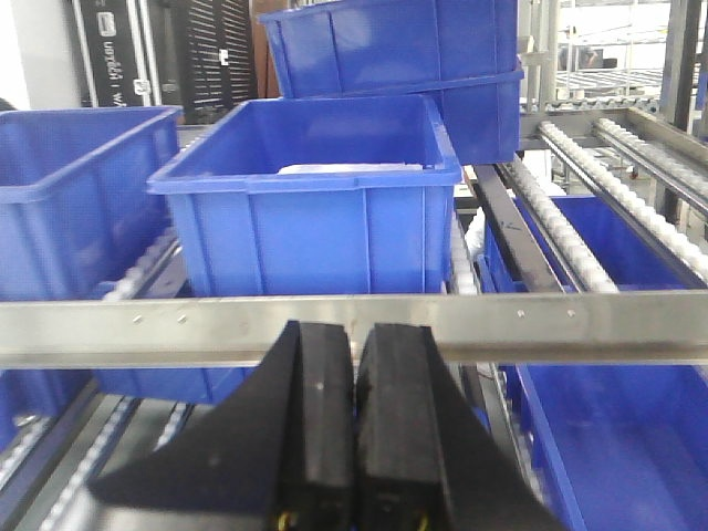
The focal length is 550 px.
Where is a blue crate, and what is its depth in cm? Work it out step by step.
Pixel: (261, 231)
Endpoints: (168, 198), (452, 193)
Size in the image = sqrt((452 - 168)^2 + (198 - 193)^2) = 284 px
True size ≈ 32.6 cm
Depth = focal length * true size / size in the image = 550 * 32.6 / 284 = 63.1 cm
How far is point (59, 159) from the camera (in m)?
1.056
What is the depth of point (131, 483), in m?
0.061
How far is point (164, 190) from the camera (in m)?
0.627
